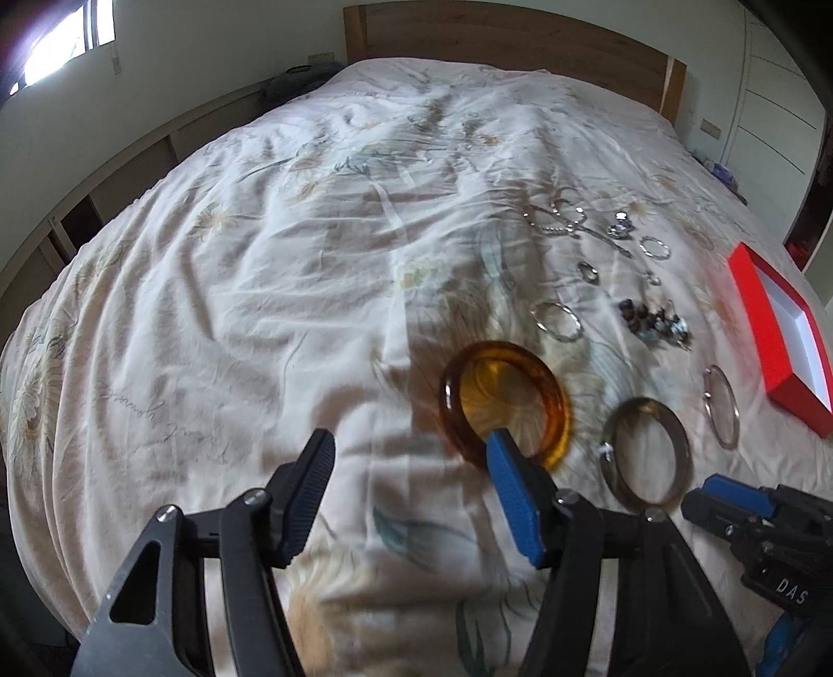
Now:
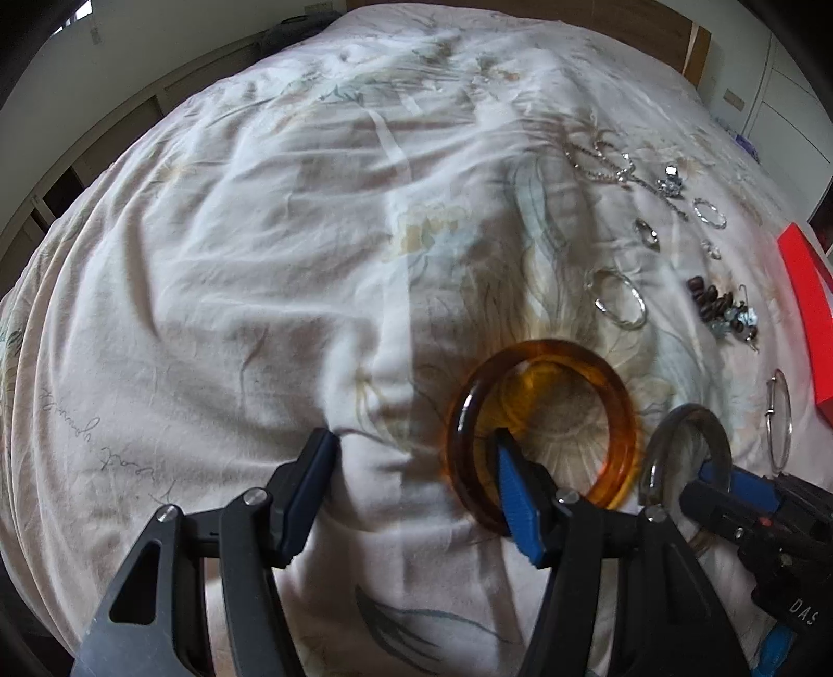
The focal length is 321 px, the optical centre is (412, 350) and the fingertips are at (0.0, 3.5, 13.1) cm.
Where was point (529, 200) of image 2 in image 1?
[490, 253]
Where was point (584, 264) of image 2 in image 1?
[530, 298]
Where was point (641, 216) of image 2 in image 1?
[584, 259]
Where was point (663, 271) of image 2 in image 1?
[599, 299]
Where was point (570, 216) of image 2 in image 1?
[521, 265]
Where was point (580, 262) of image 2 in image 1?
[527, 297]
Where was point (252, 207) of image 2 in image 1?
[293, 257]
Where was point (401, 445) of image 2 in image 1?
[404, 397]
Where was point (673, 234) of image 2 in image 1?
[612, 270]
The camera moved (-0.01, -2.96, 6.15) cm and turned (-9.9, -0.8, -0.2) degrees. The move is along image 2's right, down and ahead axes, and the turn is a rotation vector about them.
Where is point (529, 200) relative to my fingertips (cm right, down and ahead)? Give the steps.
Same point in image 1: (490, 253)
Lens distortion: too large to triangulate
Depth by eye: about 13.9 cm
Right of the camera: about 5.8 cm
Down from the camera: about -7.5 cm
Offset = (right, down, depth) - fingertips = (5.8, -7.5, 13.9) - (0.0, 3.5, 13.1) = (5.8, -11.0, 0.8) cm
Would closing now pinch that exact spot? no
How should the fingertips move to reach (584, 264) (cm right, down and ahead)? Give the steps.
Same point in image 1: (530, 298)
Lens distortion: too large to triangulate
Depth by eye: about 13.7 cm
Right of the camera: about 8.4 cm
Down from the camera: about -4.2 cm
Offset = (right, down, depth) - fingertips = (8.4, -4.2, 13.7) - (0.0, 3.5, 13.1) = (8.4, -7.7, 0.6) cm
Would closing now pinch that exact spot? no
